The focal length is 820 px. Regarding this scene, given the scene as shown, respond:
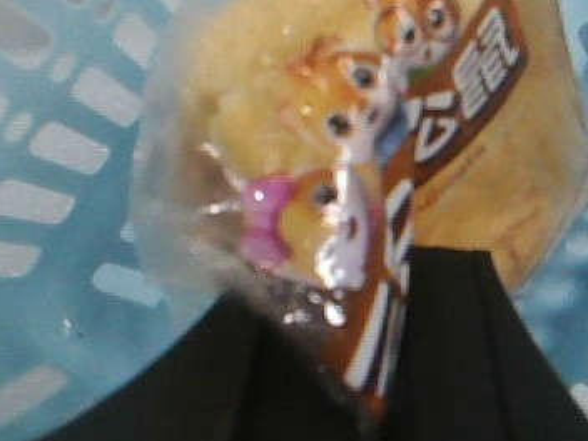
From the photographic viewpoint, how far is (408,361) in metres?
0.088

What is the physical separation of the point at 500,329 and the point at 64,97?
176 millimetres

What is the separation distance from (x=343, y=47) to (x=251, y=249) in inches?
1.10

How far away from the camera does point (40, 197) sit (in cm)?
26.4

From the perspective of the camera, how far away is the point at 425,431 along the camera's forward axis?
78 mm

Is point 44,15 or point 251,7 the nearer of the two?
point 251,7

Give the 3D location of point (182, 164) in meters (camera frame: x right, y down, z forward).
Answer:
(-0.014, -0.007, 0.107)

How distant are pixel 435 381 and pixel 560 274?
22.6 cm

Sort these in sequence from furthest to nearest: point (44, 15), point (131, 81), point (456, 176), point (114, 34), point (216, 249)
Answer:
point (131, 81), point (114, 34), point (44, 15), point (456, 176), point (216, 249)

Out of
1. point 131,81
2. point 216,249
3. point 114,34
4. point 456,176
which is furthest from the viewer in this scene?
point 131,81

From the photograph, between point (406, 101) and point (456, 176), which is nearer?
point (406, 101)

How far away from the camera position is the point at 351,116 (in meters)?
0.093

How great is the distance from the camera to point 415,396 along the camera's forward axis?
0.082m

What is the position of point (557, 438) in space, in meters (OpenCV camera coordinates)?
(0.025, 0.020, 0.078)

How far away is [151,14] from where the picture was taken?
0.247 m

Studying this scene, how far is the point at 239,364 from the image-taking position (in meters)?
0.087

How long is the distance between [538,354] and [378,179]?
0.086ft

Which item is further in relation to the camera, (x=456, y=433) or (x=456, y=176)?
(x=456, y=176)

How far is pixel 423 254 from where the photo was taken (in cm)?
10.9

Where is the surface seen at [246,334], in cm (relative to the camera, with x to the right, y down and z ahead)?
(-0.5, 1.2, 9.2)

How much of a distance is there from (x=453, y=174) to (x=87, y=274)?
0.656 ft

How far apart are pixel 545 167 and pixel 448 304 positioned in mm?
59

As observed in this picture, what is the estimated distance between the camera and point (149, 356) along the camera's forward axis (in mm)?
299
